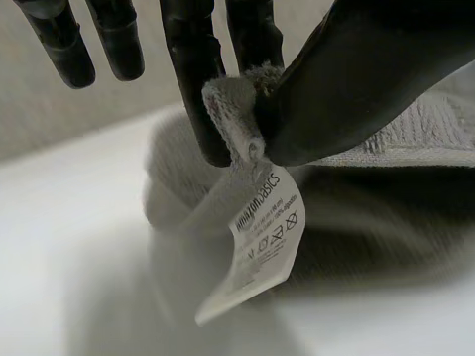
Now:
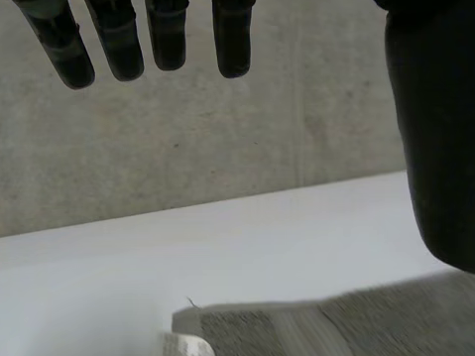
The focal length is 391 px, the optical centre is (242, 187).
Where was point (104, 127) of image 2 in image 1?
[14, 56]
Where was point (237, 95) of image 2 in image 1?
[146, 1]
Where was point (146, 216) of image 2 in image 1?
[80, 141]
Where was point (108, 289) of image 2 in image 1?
[39, 202]
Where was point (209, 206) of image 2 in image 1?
[142, 121]
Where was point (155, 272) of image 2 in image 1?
[83, 181]
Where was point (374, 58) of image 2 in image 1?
out of view
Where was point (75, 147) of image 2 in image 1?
out of view
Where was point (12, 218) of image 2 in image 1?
out of view
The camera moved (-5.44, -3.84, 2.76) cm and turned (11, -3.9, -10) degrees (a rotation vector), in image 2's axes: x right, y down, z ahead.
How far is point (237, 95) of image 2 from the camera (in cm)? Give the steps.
Match in image 1: (146, 1)
Lens distortion: small
With the camera's turn undone = (146, 1) rotated by (-11, 3.9, 10) degrees = (204, 77)
Shift in x = 204 - 237 = -33 px
Pixels from centre = 204 - 242 = -38 px
Depth = (focal length · move right - pixels from centre · move ahead) / shift = (391 · (-5.44) - (-38) · 2.76) / (-33) = (-2127.04 - (-104.88)) / (-33) = -2022.16 / (-33) = 61.3 cm
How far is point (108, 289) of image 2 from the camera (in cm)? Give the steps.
Match in image 1: (39, 202)
Lens distortion: small
With the camera's turn undone = (39, 202) rotated by (-11, 3.9, 10) degrees = (62, 243)
Shift in x = 62 - 108 = -46 px
Pixels from centre = 62 - 242 = -180 px
Depth = (focal length · move right - pixels from centre · move ahead) / shift = (391 · (-5.44) - (-180) · 2.76) / (-46) = (-2127.04 - (-496.8)) / (-46) = -1630.24 / (-46) = 35.4 cm
